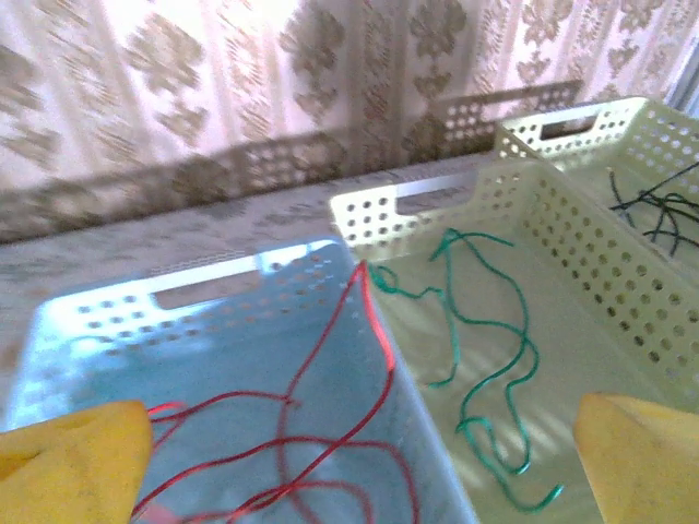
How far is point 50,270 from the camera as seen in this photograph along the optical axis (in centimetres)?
41.5

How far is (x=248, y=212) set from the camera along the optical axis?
479mm

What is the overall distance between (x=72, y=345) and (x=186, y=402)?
0.087m

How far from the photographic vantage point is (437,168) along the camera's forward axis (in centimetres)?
53.9

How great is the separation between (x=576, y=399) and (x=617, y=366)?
4.7 centimetres

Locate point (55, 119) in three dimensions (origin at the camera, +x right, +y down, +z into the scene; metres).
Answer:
(-0.282, -0.135, 0.398)

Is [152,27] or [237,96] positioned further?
[237,96]

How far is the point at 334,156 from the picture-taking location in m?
0.521

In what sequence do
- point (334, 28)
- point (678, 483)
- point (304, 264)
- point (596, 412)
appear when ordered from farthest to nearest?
point (334, 28) > point (304, 264) > point (596, 412) > point (678, 483)

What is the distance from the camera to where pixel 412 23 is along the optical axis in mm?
448

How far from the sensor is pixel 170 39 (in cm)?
38.7

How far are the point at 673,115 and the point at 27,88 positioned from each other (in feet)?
2.141

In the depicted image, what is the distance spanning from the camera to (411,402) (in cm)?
21.8

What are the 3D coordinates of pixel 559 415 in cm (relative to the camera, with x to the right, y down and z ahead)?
(14.6, 10.8, 29.9)

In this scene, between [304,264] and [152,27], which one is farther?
[152,27]

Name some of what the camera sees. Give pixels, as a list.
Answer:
- blue basket (208, 286)
- green cable (525, 342)
- red cable (382, 347)

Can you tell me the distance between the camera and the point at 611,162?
1.746 feet

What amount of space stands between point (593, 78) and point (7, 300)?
2.394ft
